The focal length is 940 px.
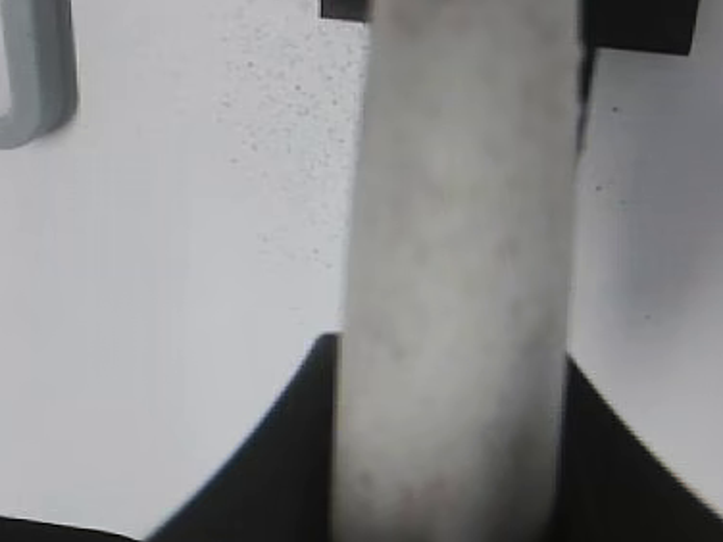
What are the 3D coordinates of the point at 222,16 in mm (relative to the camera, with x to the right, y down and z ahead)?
(-30, -55, 203)

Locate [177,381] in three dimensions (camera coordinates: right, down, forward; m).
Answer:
(-0.047, 0.029, 0.254)

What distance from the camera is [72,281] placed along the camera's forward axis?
0.244 metres

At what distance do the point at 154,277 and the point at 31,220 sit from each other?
32 mm

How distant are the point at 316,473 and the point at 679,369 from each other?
0.518ft

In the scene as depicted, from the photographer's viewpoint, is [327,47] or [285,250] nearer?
[327,47]

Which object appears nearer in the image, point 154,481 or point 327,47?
point 327,47

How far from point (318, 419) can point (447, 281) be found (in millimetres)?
24

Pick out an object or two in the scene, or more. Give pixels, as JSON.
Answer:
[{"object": "handle", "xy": [462, 133]}]

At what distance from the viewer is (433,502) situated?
87mm

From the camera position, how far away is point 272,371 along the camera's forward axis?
0.813 feet

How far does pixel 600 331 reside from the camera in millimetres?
226

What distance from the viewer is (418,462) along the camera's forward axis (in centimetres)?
8.7

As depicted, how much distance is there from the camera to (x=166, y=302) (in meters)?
0.242

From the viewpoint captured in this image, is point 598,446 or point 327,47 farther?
point 327,47

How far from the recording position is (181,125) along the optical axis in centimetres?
21.8

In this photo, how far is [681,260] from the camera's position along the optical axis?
0.697 feet

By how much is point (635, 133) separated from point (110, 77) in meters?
0.117
